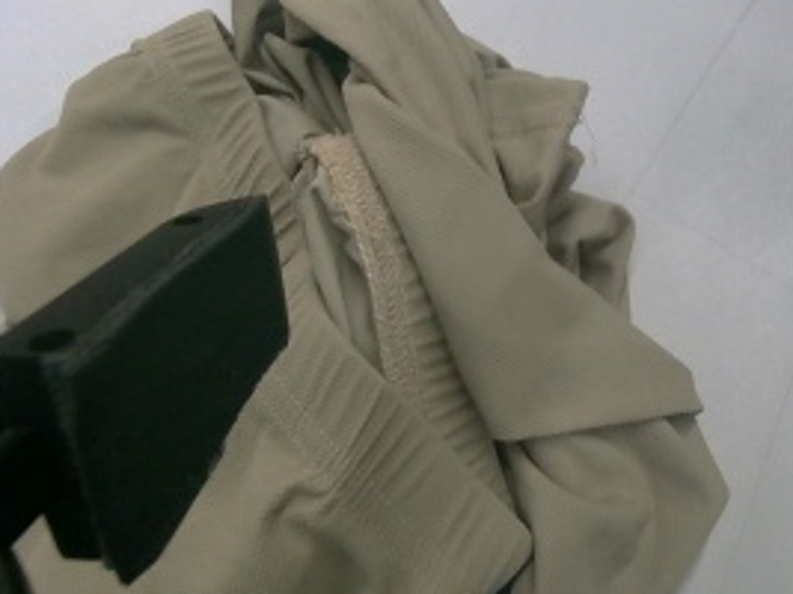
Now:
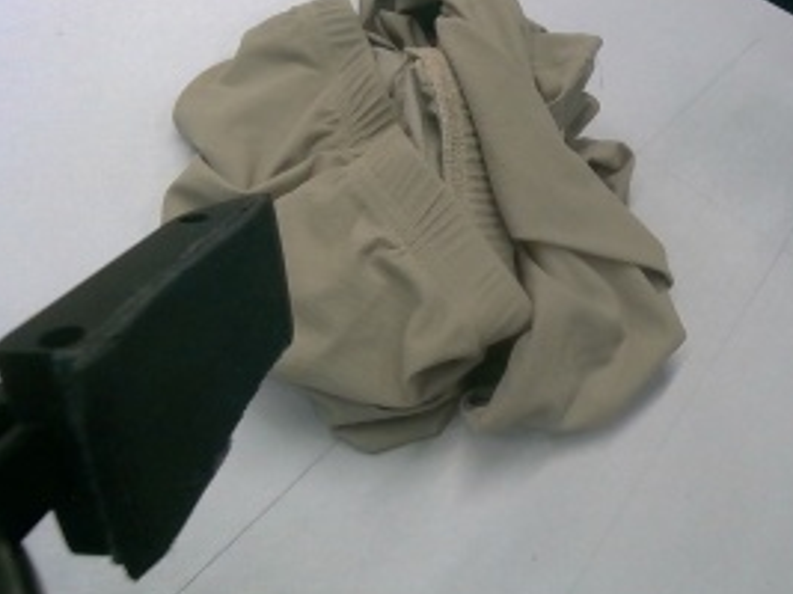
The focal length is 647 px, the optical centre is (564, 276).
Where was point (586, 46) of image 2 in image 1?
[568, 101]
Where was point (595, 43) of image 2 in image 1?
[579, 93]
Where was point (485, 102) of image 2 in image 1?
[432, 235]
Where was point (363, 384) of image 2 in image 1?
out of view
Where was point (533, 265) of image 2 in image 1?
[526, 465]
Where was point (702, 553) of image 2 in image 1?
out of view
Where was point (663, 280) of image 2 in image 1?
[692, 414]
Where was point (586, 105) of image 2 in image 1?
[567, 162]
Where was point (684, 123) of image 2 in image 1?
[681, 135]
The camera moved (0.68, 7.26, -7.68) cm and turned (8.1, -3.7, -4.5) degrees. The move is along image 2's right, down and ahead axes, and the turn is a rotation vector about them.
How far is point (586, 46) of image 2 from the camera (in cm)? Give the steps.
In image 1: (568, 101)
Lens distortion: small
With the camera's turn undone = (568, 101) rotated by (-8.1, 3.7, 4.5) degrees = (619, 198)
Disparity in y = 198 - 46 = 152 px
Pixels from centre = 198 - 276 = -78 px
Depth = (focal length · move down - pixels from centre · move ahead) / disparity = (647 · 7.26 - (-78) · (-7.68)) / 152 = (4697.22 - 599.04) / 152 = 4098.18 / 152 = 27.0 cm
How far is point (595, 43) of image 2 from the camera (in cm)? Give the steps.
In image 1: (579, 93)
Lens distortion: small
With the camera's turn undone = (579, 93) rotated by (-8.1, 3.7, 4.5) degrees = (630, 191)
Disparity in y = 191 - 43 = 148 px
Pixels from centre = 191 - 276 = -85 px
Depth = (focal length · move down - pixels from centre · move ahead) / disparity = (647 · 7.26 - (-85) · (-7.68)) / 148 = (4697.22 - 652.8) / 148 = 4044.42 / 148 = 27.3 cm
